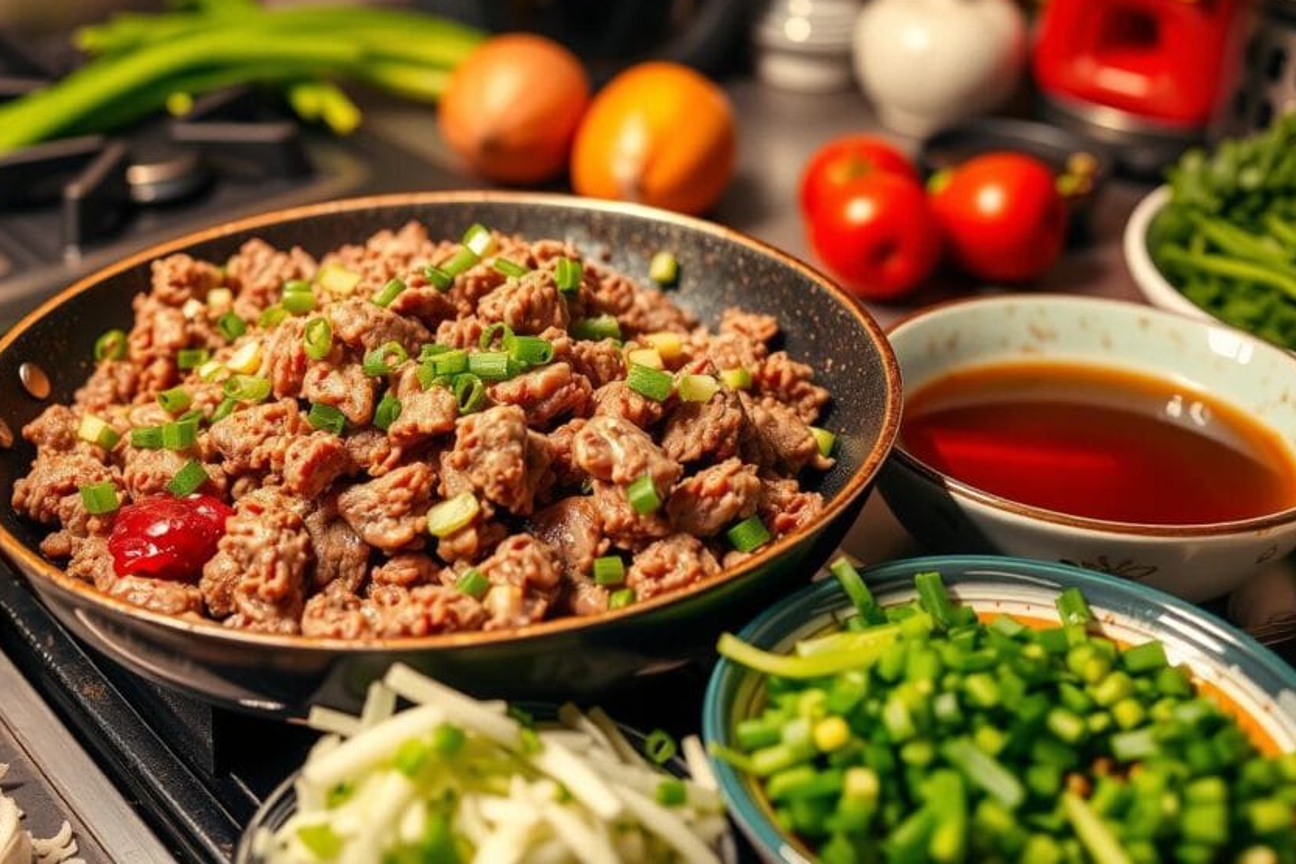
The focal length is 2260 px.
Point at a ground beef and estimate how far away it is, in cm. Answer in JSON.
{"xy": [388, 478], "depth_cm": 65.6}
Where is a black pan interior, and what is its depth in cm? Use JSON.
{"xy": [531, 220], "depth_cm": 78.0}
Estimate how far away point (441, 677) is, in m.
0.607
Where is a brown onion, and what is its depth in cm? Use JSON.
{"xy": [514, 108], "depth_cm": 96.7}
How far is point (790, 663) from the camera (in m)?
0.619
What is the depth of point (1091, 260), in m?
0.949
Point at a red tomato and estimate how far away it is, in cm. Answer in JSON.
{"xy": [877, 235], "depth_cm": 88.5}
